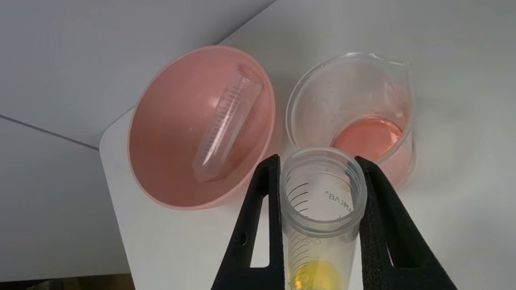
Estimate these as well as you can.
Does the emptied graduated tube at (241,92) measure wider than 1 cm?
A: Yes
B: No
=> A: Yes
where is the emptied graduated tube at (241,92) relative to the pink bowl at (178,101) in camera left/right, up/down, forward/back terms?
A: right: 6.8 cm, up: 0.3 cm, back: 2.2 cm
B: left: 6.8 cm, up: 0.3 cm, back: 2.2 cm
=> A: right: 6.8 cm, up: 0.3 cm, back: 2.2 cm
